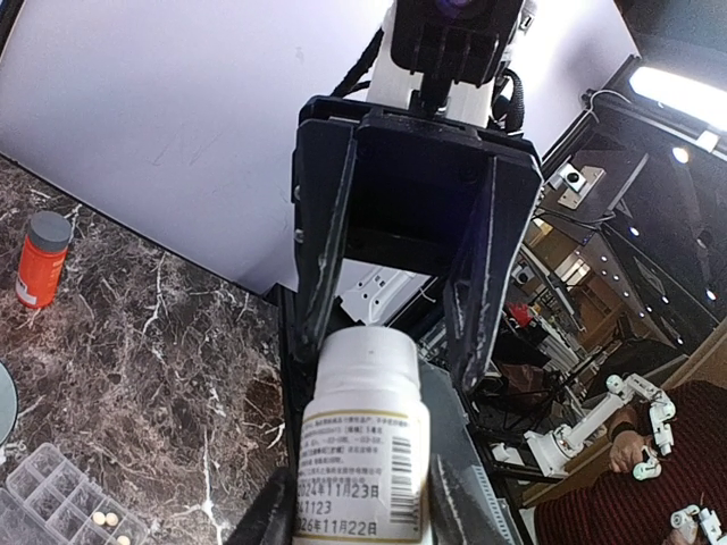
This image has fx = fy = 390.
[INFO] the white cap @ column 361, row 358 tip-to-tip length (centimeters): 3
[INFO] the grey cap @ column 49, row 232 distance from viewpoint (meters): 0.32
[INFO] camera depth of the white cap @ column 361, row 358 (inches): 4
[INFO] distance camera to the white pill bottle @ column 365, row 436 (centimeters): 8
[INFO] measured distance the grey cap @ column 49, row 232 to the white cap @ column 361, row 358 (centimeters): 40
